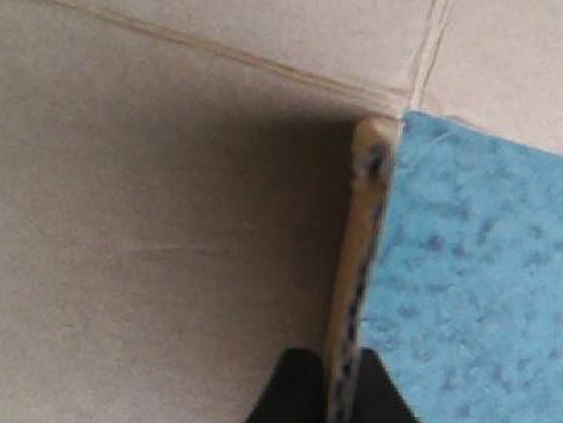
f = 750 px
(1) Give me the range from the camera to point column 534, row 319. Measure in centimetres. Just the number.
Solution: 17.1
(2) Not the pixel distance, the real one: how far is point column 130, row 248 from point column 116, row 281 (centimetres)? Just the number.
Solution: 0.8
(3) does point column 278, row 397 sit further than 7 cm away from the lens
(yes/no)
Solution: yes
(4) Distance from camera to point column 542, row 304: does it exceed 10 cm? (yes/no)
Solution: yes
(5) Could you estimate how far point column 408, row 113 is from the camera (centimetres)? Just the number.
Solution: 15.9
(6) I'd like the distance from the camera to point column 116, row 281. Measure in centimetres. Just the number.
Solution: 15.8
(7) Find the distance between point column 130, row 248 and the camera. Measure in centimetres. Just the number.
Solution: 15.8
